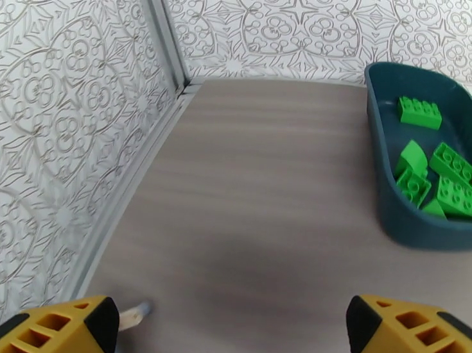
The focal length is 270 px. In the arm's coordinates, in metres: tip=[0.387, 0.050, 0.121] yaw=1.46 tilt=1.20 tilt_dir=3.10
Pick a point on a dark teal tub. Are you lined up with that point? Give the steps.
Dark teal tub: pixel (415, 229)
Spot straight below the gripper: (250, 351)
Error right in the image ≈ 0.133 m
Error up in the image ≈ 0.060 m
Image right, in the arm's axes = (cos(yaw), sin(yaw)) = (cos(1.46), sin(1.46)) = (0.111, 0.994)
Image up, in the arm's axes = (-sin(yaw), cos(yaw)) = (-0.994, 0.111)
Move = error right × image right + error up × image up = 0.133 × (0.111, 0.994) + 0.060 × (-0.994, 0.111) = (-0.045, 0.139) m
New position = tip + move = (0.387, 0.050) + (-0.045, 0.139) = (0.342, 0.189) m
Distance to move = √((-0.045)² + 0.139²) = 0.146 m
Lined up (within 0.02 m)? 0.146 ≥ 0.02, so no
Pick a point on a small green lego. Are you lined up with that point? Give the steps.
Small green lego: pixel (411, 157)
Spot straight below the gripper: (250, 351)
Error right in the image ≈ 0.173 m
Error up in the image ≈ 0.141 m
Image right, in the arm's axes = (cos(yaw), sin(yaw)) = (cos(1.46), sin(1.46)) = (0.111, 0.994)
Image up, in the arm's axes = (-sin(yaw), cos(yaw)) = (-0.994, 0.111)
Move = error right × image right + error up × image up = 0.173 × (0.111, 0.994) + 0.141 × (-0.994, 0.111) = (-0.121, 0.188) m
New position = tip + move = (0.387, 0.050) + (-0.121, 0.188) = (0.266, 0.238) m
Distance to move = √((-0.121)² + 0.188²) = 0.224 m
Lined up (within 0.02 m)? 0.224 ≥ 0.02, so no
